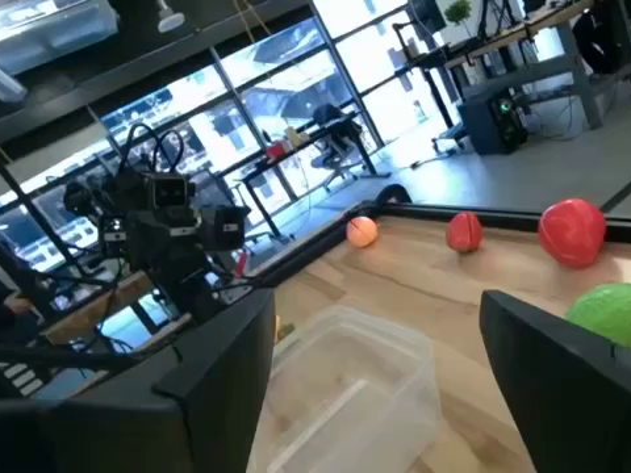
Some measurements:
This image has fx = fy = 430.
Comparing the point at x=318, y=298 with the tub located at x=349, y=382, the object at greater depth is the point at x=318, y=298.
The point at x=376, y=369 appears at a camera distance of 40.3 cm.
The point at x=571, y=401 has a depth from the camera of 6.9 cm.
Of the two, the point at x=59, y=90 and the point at x=430, y=281, the one nearest the camera is the point at x=430, y=281.
The distance between the camera and the point at x=97, y=142 comes out to 402.2 cm.
The photo places the point at x=147, y=34 at a depth of 398.0 cm.
The distance from the point at x=376, y=369 to the tub located at x=349, y=382 is 3.5 cm.
